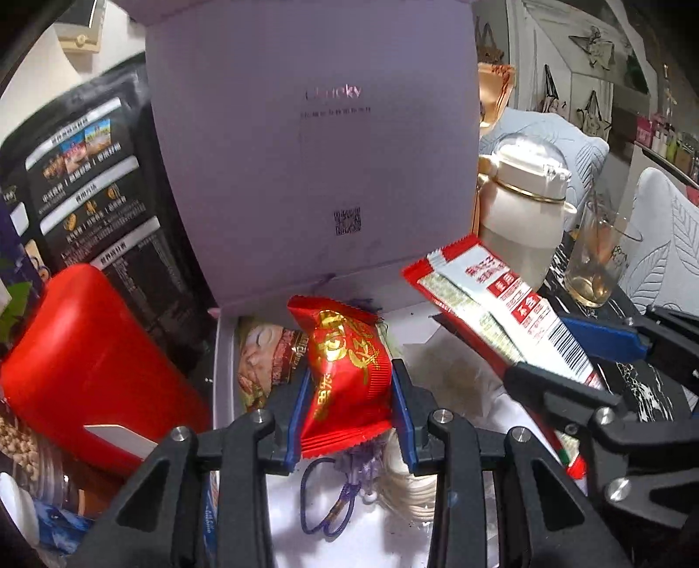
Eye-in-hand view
Tell me the distance from the camera to the open lilac box at column 225, row 350. In metres, please. Round it.
Estimated at 0.18 m.
How far away from the viewer does the point at column 449, row 185 sit? In metres, please. Round it.
Looks like 0.18 m.
Distance between the open lilac box at column 225, row 350 and the point at column 531, row 489 please
In metres, please. Round it.
That's roughly 0.19 m.
Estimate depth: the white coil at column 406, row 480. In metres, please. Round it.
About 0.13 m.
Length of the straight line joining the white coil at column 406, row 480 and the point at column 449, row 185? In metres, please. Round it.
It comes to 0.21 m.
farther from camera: the point at column 531, row 489 or the point at column 328, row 115?
Farther: the point at column 328, row 115
Need the closer of the point at column 430, row 235 and the point at column 223, row 185 to the camera.
The point at column 223, row 185 is closer to the camera.
What's the distance to the point at column 289, row 278 from the camera position? In metres, please. Round it.
The camera is 0.20 m from the point at column 289, row 278.
